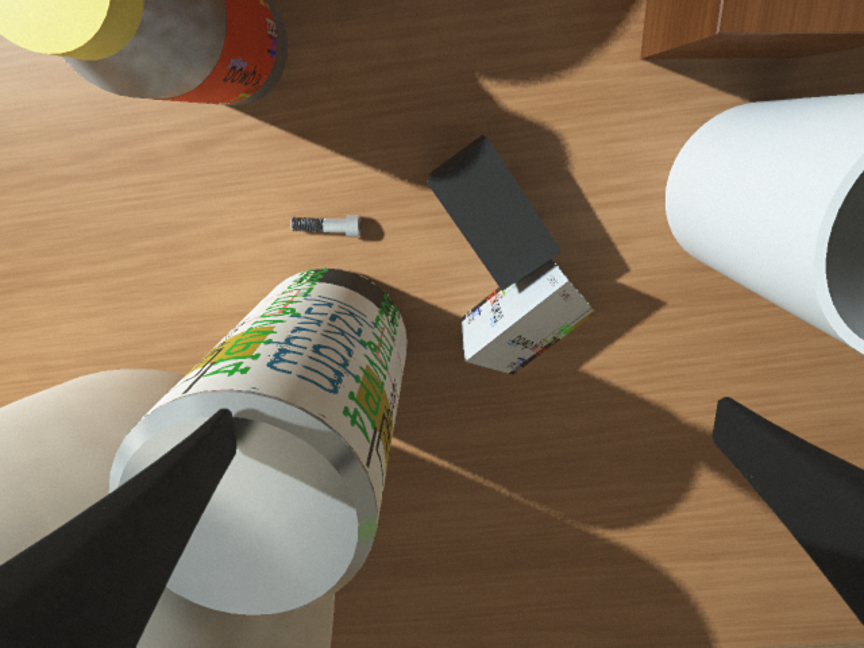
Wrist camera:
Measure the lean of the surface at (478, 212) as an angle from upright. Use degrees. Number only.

90

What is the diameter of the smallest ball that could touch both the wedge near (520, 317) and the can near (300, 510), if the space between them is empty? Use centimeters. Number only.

2.4

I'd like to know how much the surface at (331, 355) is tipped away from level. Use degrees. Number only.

90

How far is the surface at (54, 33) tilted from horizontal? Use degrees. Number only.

0

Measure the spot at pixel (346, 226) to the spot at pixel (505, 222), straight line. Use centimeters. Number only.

6.5

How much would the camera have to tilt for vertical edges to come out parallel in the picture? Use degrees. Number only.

70

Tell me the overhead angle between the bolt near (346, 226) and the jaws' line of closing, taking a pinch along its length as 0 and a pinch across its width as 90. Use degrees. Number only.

3

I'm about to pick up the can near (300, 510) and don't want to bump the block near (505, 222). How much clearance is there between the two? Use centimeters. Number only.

4.3

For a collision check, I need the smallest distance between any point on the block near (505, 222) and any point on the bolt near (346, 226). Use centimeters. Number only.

3.2

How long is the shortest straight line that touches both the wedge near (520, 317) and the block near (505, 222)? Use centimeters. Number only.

0.5

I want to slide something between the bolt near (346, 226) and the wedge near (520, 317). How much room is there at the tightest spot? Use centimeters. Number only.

5.5

